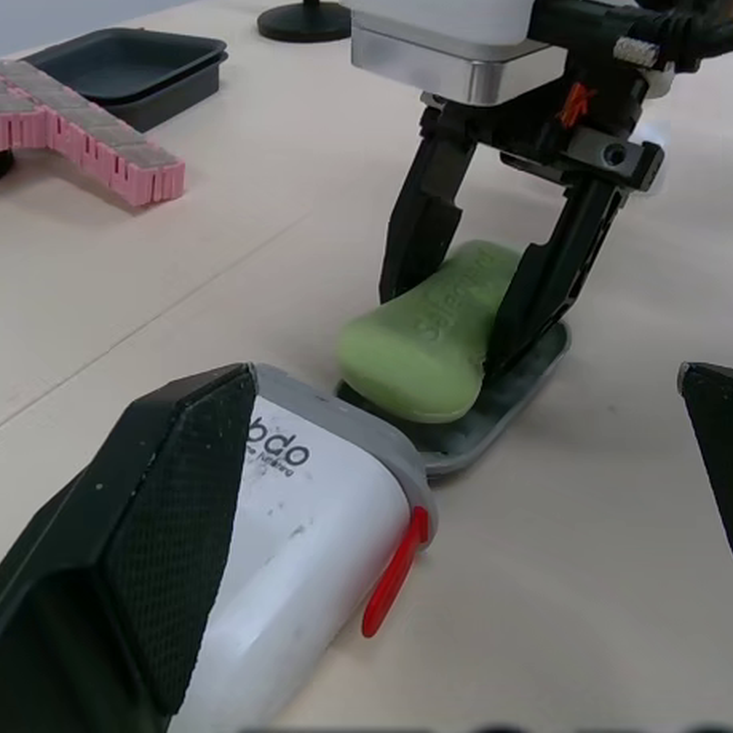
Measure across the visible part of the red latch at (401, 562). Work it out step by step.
True size ≈ 3.3 cm
Edge pixels: (366, 637), (426, 511)
Size in the image = √((426 − 366)² + (637 − 511)²) = 140 px
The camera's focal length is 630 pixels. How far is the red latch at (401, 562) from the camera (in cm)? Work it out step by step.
Depth = focal length × true size ÷ size in the image = 630 × 3.3 ÷ 140 = 14.8 cm
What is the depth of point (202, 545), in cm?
7.6
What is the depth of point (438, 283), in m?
0.215
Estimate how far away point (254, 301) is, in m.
0.257
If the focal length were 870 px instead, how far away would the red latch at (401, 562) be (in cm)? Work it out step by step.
Depth = focal length × true size ÷ size in the image = 870 × 3.3 ÷ 140 = 20.5 cm
